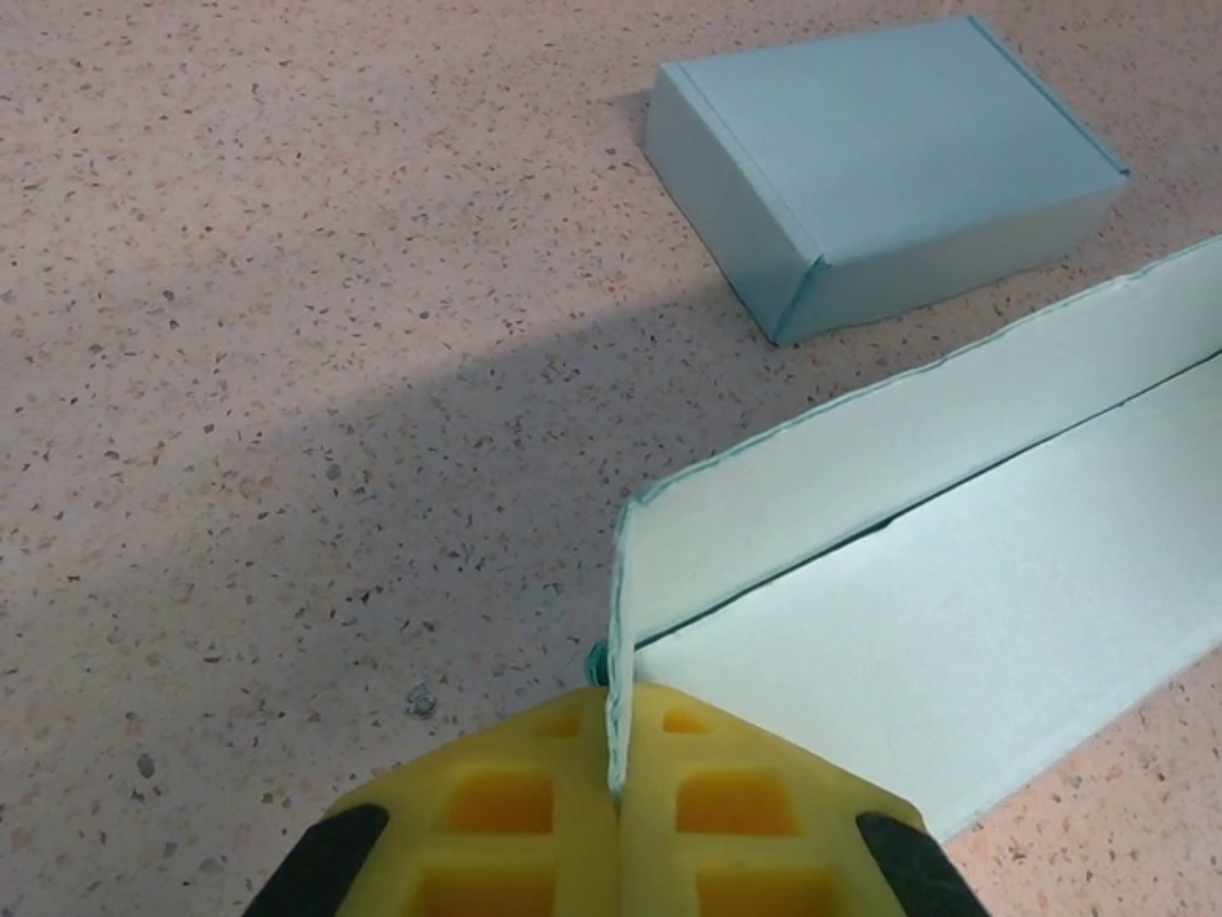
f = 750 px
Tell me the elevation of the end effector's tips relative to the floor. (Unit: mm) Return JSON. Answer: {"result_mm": 105}
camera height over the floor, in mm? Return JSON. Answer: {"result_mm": 202}
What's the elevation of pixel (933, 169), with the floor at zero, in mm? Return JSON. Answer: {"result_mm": 41}
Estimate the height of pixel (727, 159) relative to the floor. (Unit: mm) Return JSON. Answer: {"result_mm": 39}
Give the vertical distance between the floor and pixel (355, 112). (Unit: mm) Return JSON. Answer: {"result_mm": 0}
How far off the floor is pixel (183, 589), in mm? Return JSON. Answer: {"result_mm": 0}
